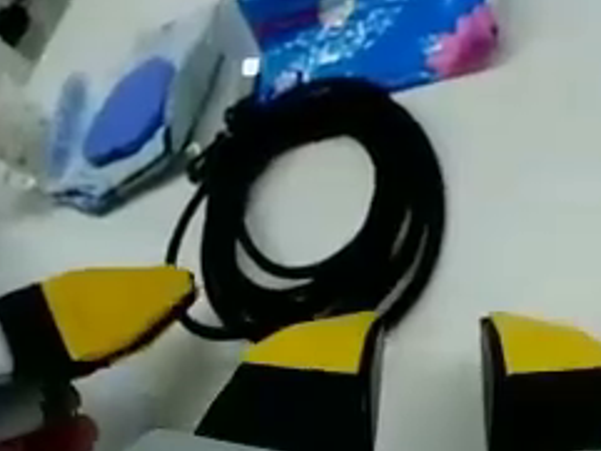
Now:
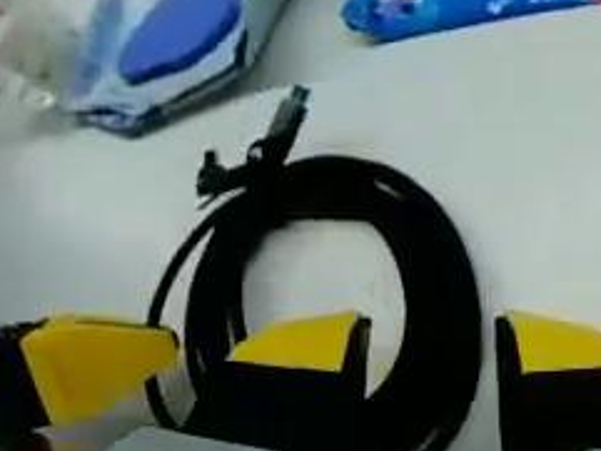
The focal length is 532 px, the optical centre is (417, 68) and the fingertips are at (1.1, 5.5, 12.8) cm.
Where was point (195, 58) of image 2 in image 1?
[140, 144]
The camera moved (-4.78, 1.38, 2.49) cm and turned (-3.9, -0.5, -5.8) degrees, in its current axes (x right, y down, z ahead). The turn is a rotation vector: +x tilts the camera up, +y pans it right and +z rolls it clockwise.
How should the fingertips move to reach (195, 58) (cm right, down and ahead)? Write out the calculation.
Match in image 1: (140, 144)
Lens distortion: too large to triangulate
Estimated depth ≈ 26.0 cm
Right of the camera ≈ -11.6 cm
Down from the camera ≈ -0.5 cm
Offset = (right, down, depth) - fingertips = (-11.6, -0.5, 26.0) - (1.1, 5.5, 12.8) = (-12.7, -6.0, 13.2) cm
Is that point where the fingertips would close? no
